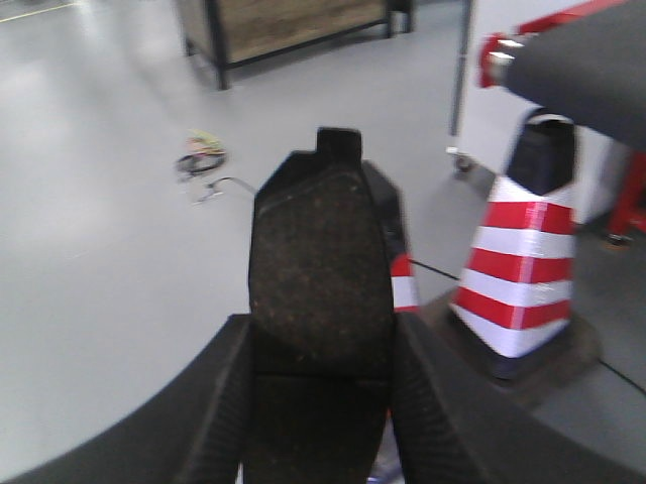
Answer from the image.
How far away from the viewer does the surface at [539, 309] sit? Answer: 113 centimeters
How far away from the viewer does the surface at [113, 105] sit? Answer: 271 centimeters
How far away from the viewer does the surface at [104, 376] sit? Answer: 136 centimeters
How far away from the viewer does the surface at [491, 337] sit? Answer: 121 centimeters
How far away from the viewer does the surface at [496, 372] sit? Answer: 122 centimeters
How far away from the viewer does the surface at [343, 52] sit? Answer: 301 centimeters
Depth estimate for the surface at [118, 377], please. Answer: 135 centimeters
